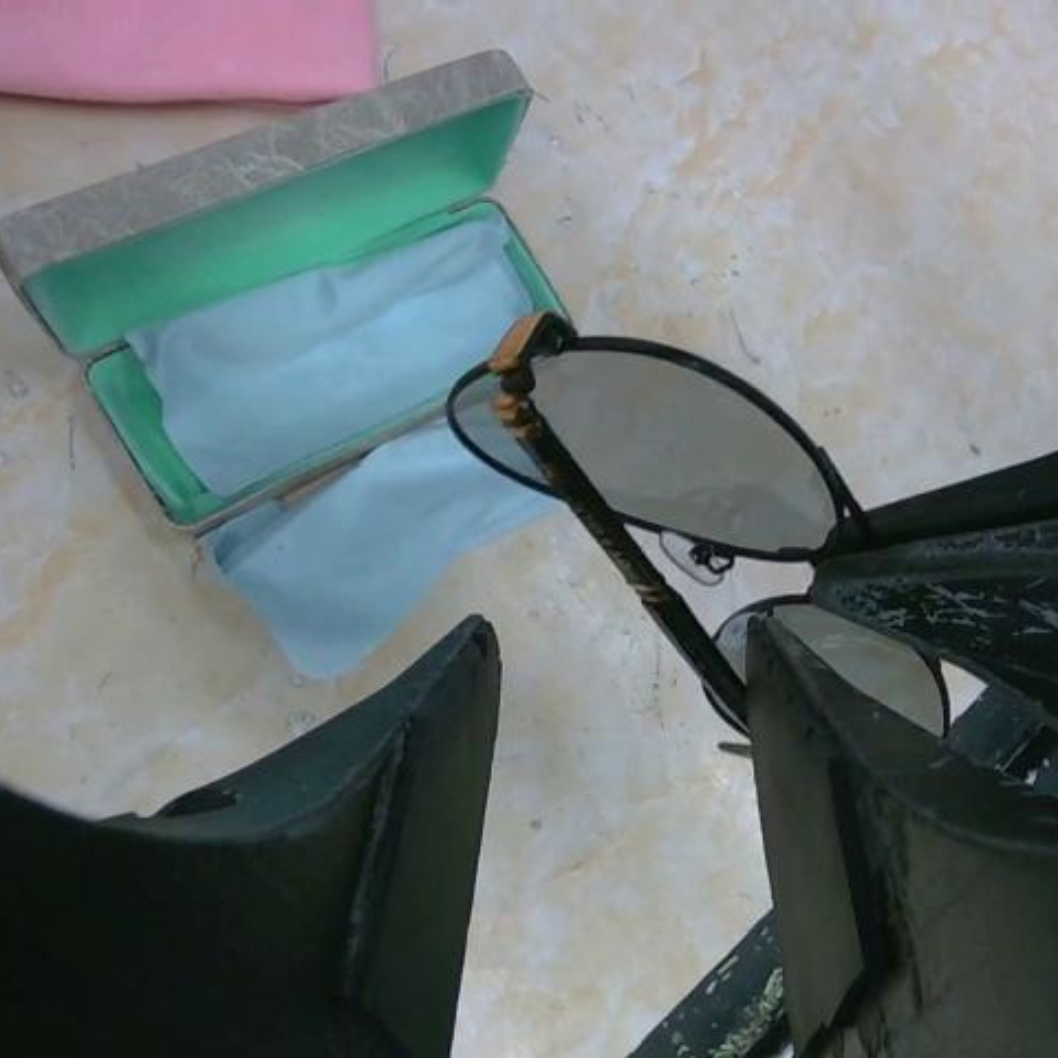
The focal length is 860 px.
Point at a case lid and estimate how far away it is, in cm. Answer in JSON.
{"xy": [289, 197], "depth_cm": 25.2}
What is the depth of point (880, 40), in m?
0.434
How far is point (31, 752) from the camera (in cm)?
26.4
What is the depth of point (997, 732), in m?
0.392
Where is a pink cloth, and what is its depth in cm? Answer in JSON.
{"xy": [69, 49], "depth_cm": 29.0}
